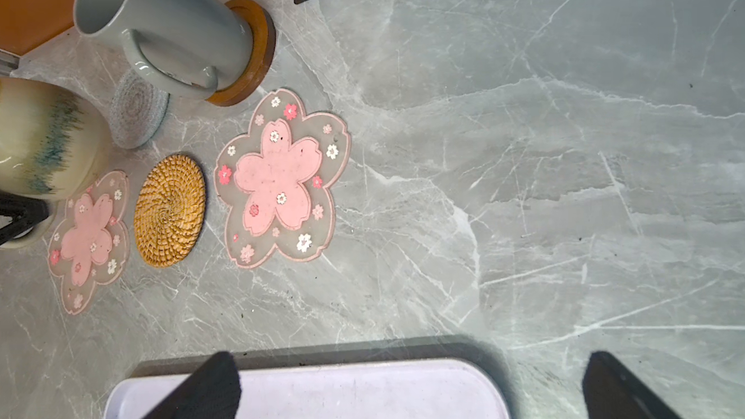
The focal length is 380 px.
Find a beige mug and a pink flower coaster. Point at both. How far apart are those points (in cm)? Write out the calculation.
Beige mug: pixel (31, 138), depth ≈ 30.0 cm
Pink flower coaster: pixel (278, 169), depth ≈ 34.3 cm
Gap in the image plane ≈ 18.3 cm
Depth gap = 34.3 − 30.0 = 4.3 cm
Straight-line distance = √(gap in the image plane² + depth gap²) = √(18.3² + 4.3²) = 18.8 cm
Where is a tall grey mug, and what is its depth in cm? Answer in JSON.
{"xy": [184, 42], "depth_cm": 31.9}
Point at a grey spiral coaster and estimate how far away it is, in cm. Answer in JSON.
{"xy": [139, 101], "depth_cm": 44.0}
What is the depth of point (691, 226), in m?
0.213
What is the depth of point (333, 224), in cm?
30.8
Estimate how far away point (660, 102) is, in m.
0.232
